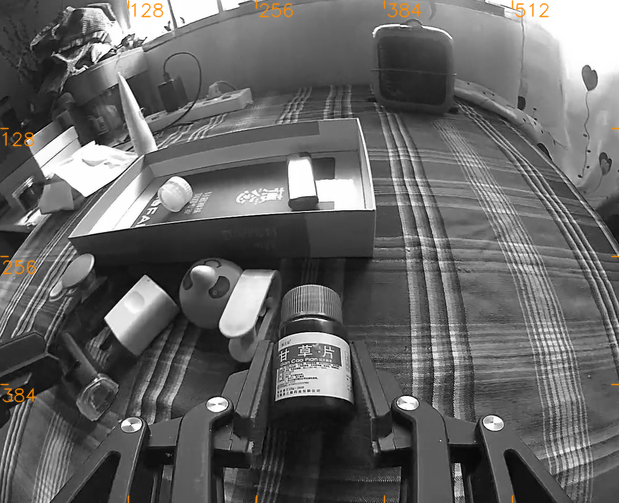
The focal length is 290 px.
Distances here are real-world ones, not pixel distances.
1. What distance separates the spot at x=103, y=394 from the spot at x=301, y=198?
0.182 m
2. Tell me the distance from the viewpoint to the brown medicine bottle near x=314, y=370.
0.092 m
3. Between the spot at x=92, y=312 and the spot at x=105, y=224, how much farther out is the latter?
0.076 m
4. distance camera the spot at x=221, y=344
0.142 m
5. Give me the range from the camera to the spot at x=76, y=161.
0.327 m
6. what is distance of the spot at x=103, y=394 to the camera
0.114 m
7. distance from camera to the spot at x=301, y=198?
0.207 m
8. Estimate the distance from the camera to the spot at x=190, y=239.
0.171 m
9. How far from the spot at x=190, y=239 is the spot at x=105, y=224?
0.135 m
